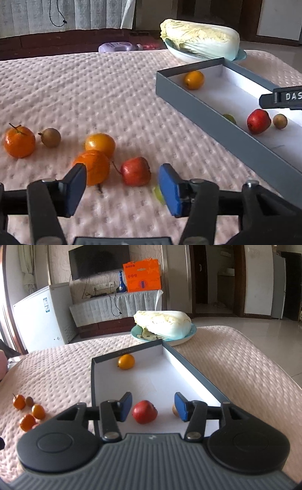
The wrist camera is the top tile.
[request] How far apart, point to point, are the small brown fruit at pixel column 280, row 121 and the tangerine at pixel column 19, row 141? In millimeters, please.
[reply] 365 millimeters
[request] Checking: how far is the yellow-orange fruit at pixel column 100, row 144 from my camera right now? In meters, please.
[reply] 0.271 meters
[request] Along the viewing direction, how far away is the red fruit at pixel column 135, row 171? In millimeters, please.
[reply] 243 millimeters
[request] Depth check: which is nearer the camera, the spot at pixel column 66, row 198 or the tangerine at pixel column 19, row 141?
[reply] the spot at pixel column 66, row 198
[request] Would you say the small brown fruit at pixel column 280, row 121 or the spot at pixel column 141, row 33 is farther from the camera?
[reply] the spot at pixel column 141, row 33
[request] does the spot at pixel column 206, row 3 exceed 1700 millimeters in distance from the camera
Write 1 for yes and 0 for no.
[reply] 1
